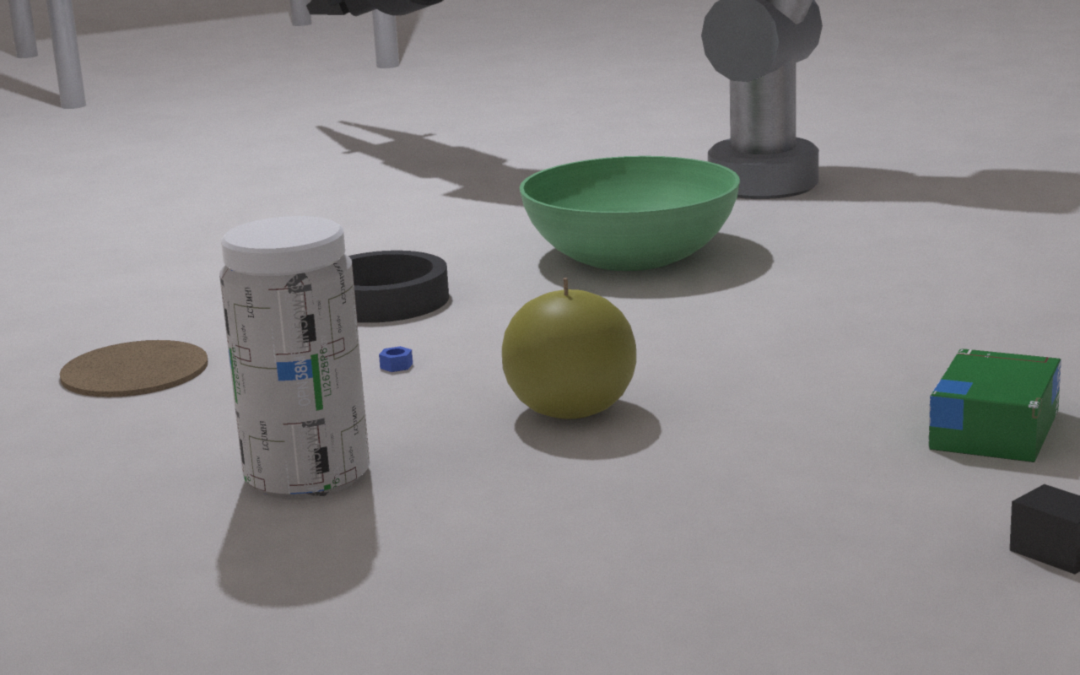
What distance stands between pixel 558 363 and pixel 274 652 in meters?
0.28

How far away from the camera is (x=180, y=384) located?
3.724 feet

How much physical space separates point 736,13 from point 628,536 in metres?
0.67

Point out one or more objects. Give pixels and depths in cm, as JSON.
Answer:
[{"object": "nut", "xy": [396, 359], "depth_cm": 113.5}, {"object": "block", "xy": [1047, 527], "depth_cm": 83.8}]

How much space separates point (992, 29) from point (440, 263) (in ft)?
3.76

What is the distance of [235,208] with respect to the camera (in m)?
1.54

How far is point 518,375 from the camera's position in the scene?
102.2cm

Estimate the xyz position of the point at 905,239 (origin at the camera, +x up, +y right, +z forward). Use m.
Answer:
(0.076, 0.284, 1.358)

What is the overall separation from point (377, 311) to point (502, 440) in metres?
0.24

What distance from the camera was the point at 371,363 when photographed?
1.16 m

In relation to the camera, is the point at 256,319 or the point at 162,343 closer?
the point at 256,319

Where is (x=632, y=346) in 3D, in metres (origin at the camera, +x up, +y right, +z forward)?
(-0.005, 0.054, 1.031)

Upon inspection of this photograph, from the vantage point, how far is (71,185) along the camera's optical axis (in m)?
1.66

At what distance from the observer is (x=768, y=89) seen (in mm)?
1471

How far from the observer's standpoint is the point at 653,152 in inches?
65.44

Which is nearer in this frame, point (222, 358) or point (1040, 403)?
point (1040, 403)

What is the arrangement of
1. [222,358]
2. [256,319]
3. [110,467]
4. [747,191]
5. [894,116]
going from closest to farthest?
[256,319] < [110,467] < [222,358] < [747,191] < [894,116]

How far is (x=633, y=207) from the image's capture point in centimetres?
140.3
